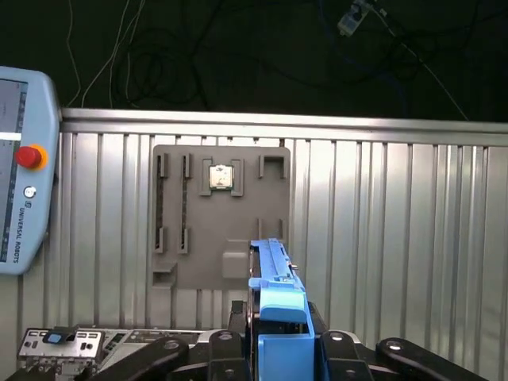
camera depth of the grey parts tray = 0.473 m
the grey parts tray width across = 0.200 m
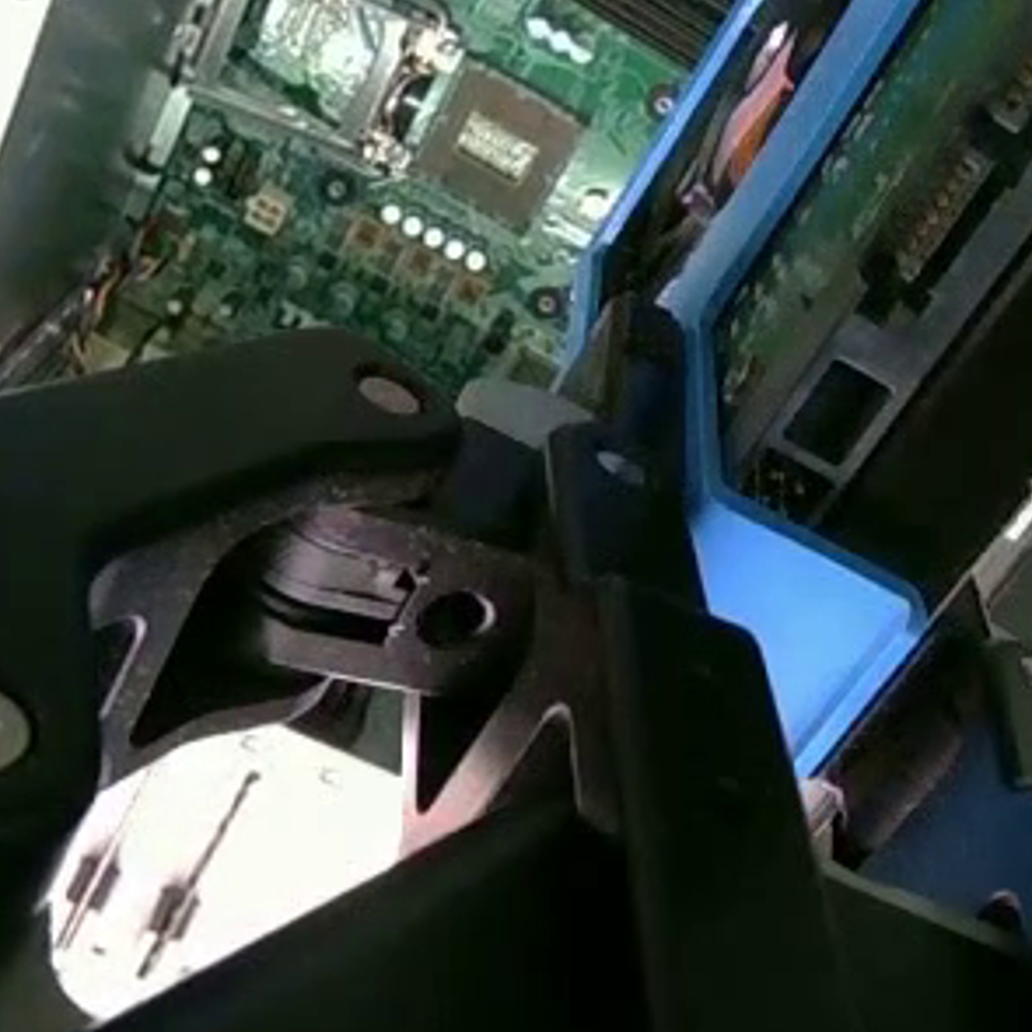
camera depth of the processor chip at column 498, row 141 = 0.425 m
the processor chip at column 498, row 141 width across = 0.040 m
